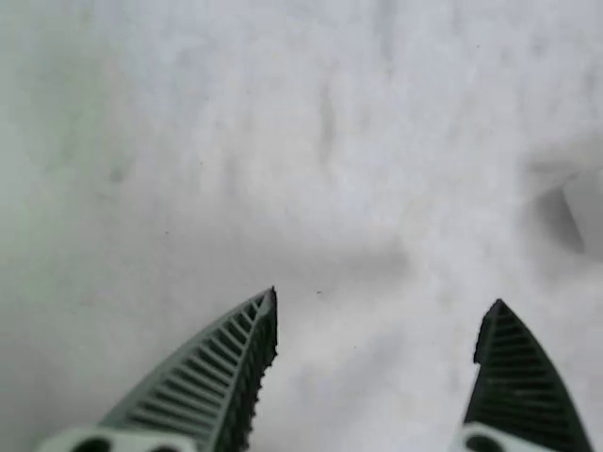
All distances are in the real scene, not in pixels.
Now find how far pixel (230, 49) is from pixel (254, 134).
2.8 centimetres
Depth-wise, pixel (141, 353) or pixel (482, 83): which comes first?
pixel (482, 83)
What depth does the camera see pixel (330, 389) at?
14.3 centimetres
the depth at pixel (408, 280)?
13.8 centimetres
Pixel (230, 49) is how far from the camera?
14.1 centimetres
